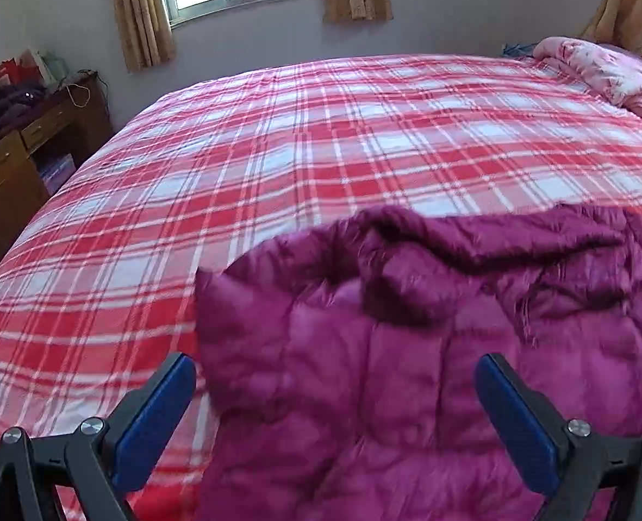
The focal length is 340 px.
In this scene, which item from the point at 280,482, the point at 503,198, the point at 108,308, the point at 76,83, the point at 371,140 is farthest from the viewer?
the point at 76,83

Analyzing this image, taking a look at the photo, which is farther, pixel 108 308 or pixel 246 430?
pixel 108 308

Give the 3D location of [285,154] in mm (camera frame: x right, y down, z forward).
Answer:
(-48, -141, 429)

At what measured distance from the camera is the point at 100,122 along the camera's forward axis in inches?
65.53

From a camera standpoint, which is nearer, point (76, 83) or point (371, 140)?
point (371, 140)

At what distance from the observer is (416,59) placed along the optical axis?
2.893 ft

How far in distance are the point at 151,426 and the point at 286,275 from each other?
5.93 inches

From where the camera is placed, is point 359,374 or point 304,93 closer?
point 359,374

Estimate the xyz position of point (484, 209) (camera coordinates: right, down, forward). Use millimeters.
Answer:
(159, -50, 297)

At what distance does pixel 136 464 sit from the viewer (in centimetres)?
6.4

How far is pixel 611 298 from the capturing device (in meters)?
0.171

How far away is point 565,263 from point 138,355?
0.337m

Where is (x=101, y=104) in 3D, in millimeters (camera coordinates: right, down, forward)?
(-1426, -998, 1643)

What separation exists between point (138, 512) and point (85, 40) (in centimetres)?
245.1

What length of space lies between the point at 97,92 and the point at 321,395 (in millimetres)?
2322

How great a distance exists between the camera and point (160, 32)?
1.426m

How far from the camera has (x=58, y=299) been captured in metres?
0.285

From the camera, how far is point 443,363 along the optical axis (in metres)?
0.166

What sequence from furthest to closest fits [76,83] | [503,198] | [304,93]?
[76,83] → [304,93] → [503,198]

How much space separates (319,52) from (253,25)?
1.370ft

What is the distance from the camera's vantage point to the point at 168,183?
43.0 cm

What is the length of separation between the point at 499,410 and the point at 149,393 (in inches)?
3.97

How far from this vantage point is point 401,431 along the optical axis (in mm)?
137
